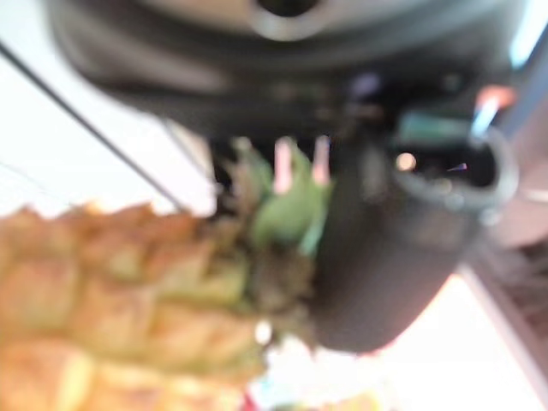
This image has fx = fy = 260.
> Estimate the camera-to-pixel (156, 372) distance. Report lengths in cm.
Its depth is about 5.8 centimetres.
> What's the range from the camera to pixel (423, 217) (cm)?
Around 4.1 centimetres.
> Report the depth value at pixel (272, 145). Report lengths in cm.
Its depth is about 7.4 centimetres.
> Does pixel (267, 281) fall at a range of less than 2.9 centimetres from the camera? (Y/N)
N.
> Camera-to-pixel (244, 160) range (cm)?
It's about 7.8 centimetres away.
